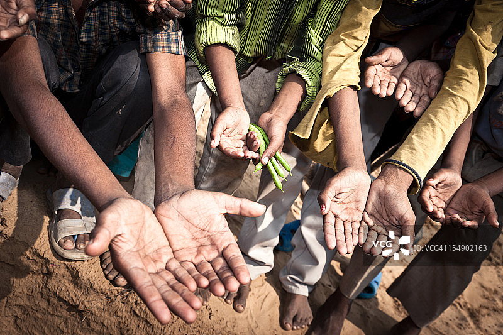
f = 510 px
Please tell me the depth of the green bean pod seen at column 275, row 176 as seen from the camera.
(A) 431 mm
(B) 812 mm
(B) 812 mm
